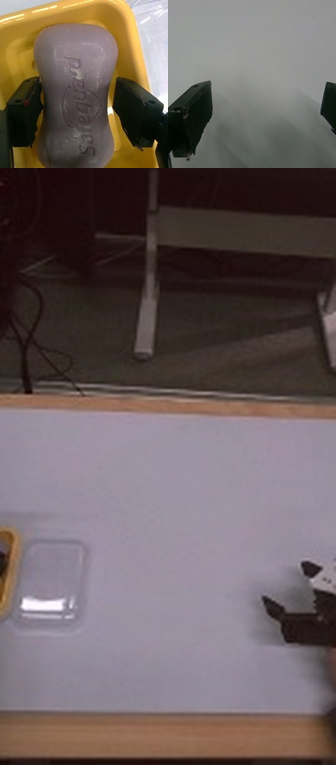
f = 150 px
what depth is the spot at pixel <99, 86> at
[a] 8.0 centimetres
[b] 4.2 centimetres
a
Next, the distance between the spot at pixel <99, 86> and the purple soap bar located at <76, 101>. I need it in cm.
1.4 centimetres.
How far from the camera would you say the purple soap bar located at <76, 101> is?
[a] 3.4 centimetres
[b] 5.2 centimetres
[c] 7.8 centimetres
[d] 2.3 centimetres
c
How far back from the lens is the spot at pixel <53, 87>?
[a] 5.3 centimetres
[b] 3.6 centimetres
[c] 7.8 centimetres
c
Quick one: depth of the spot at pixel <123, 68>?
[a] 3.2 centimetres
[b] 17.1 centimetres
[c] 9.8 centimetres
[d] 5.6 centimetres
c
